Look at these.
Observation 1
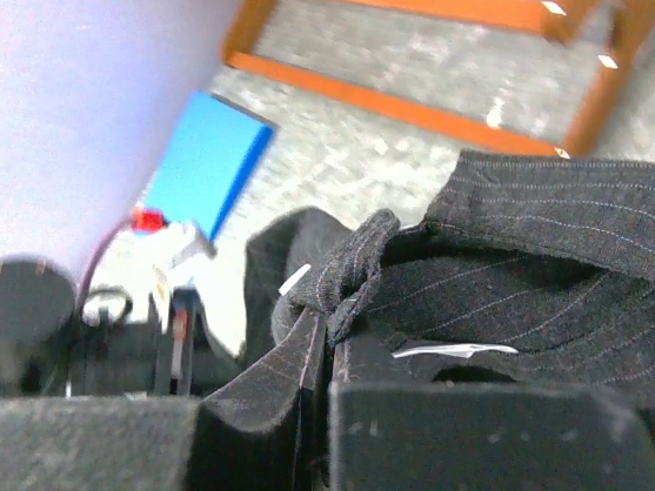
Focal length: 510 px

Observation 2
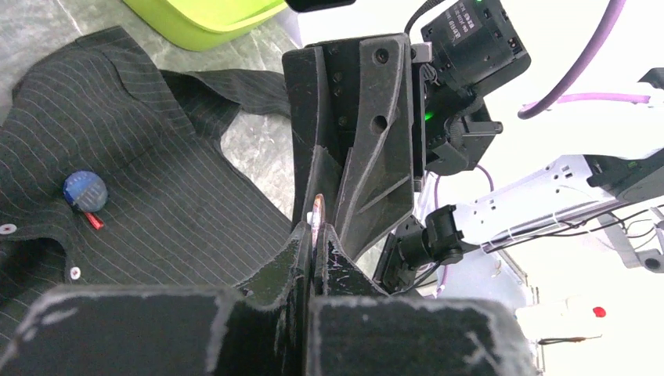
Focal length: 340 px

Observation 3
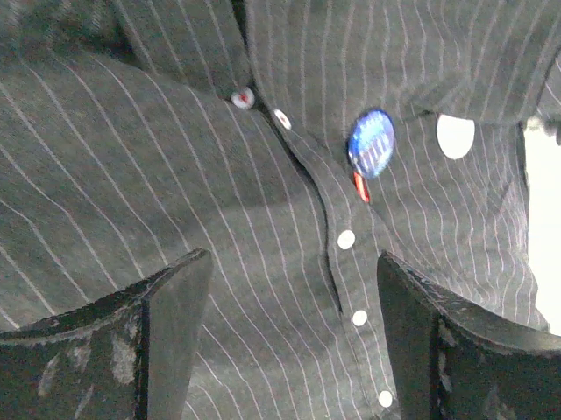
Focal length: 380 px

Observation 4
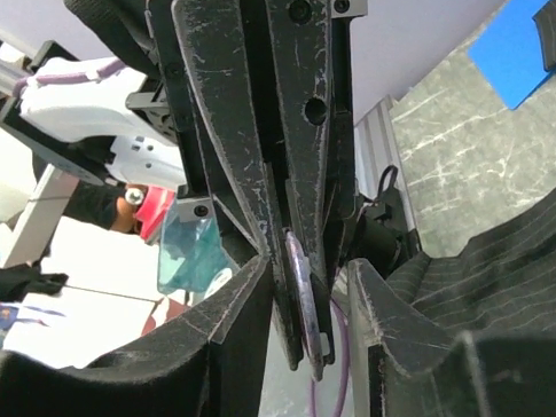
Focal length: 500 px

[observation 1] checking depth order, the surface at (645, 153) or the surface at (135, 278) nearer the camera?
the surface at (645, 153)
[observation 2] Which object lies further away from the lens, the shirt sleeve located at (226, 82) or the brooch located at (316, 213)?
the shirt sleeve
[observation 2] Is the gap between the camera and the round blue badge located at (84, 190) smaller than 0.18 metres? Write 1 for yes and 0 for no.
0
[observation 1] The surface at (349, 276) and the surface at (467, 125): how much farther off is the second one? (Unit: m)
0.346 metres
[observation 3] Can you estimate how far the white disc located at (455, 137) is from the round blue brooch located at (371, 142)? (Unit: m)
0.083 metres
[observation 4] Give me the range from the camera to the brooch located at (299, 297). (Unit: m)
0.151 metres
